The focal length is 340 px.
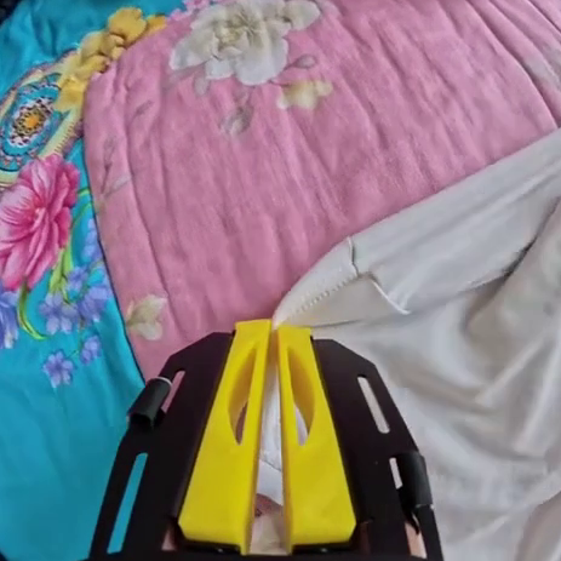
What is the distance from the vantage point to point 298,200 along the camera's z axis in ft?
0.749

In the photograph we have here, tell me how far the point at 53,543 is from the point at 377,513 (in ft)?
1.159

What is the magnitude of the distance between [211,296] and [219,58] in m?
0.200

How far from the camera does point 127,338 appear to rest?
0.774ft

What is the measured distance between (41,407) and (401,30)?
44.5 centimetres

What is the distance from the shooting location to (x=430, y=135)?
222mm

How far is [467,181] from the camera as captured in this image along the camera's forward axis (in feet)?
0.700

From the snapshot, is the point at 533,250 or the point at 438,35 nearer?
the point at 533,250

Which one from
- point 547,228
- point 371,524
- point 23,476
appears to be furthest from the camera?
point 23,476

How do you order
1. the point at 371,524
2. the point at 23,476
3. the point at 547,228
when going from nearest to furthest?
1. the point at 371,524
2. the point at 547,228
3. the point at 23,476

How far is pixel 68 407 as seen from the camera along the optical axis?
0.234 metres

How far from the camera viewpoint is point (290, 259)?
0.223 metres

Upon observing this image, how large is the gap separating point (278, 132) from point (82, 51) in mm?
270

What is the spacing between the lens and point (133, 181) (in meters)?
0.249

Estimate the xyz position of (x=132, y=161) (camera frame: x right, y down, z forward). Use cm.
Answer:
(-11.7, -9.7, 25.2)

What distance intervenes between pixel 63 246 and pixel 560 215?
0.388 meters

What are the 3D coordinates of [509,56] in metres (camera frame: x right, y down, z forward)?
(0.201, -0.205, 0.228)

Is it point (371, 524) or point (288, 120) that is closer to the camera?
point (371, 524)

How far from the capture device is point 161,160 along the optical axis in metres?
0.247

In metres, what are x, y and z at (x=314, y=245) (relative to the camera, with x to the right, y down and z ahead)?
(0.022, -0.023, 0.223)

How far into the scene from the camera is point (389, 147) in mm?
225

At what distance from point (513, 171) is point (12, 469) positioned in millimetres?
500
